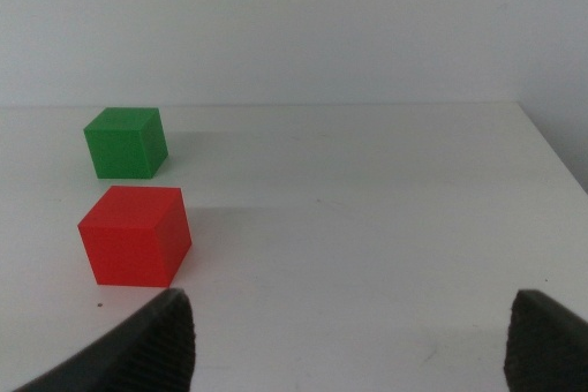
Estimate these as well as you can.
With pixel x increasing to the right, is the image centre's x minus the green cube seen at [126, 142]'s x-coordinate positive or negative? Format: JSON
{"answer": "positive"}

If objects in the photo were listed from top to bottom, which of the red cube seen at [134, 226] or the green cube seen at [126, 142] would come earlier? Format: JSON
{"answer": "the green cube"}

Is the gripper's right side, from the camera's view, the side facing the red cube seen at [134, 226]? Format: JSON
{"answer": "no"}

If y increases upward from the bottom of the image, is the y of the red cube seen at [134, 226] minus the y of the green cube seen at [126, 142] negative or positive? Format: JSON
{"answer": "negative"}

